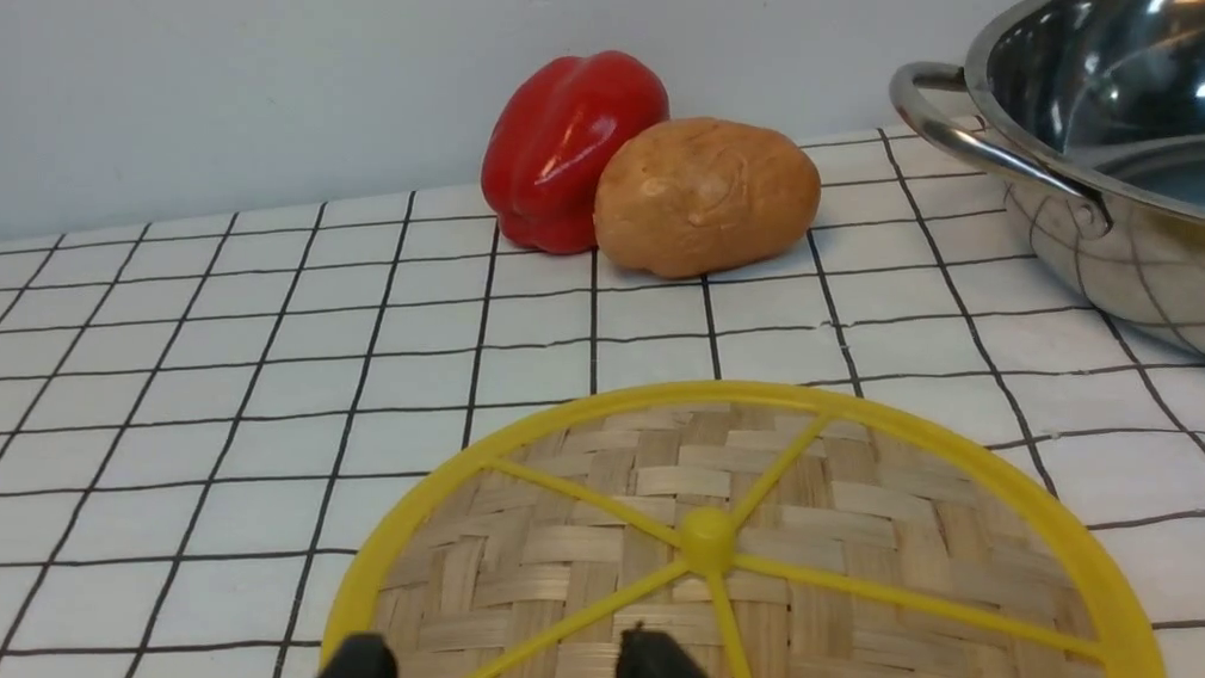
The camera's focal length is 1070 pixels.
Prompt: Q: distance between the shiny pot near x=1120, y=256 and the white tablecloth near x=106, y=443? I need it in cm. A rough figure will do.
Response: My estimate is 37 cm.

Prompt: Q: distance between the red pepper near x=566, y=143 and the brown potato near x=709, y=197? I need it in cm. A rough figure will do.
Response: My estimate is 7 cm.

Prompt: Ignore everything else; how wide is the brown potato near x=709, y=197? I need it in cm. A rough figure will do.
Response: roughly 6 cm

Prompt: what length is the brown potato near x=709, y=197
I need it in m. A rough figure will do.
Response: Looks like 0.09 m.

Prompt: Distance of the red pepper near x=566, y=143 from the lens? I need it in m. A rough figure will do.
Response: Roughly 0.45 m from the viewpoint.

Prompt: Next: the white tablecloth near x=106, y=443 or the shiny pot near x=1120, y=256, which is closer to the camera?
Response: The shiny pot is in front.

